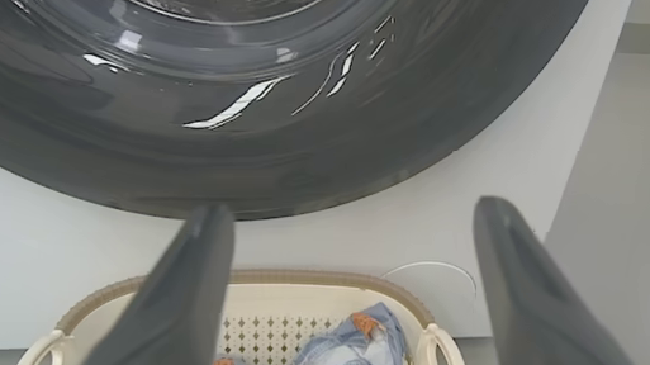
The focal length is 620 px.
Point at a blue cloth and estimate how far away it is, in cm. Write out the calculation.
Location: (340, 359)
Edges: (301, 349), (404, 343)
Apparent size = √((404 - 301)² + (349 - 343)²) = 103 px
True size ≈ 8.8 cm
Depth = focal length · true size / apparent size = 620 · 8.8 / 103 = 53.0 cm
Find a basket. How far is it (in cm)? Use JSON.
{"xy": [284, 306], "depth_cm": 52.5}
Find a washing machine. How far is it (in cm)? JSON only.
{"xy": [210, 23], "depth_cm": 45.2}
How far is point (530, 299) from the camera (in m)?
0.083
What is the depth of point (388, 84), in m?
0.407
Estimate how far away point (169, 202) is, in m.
0.432
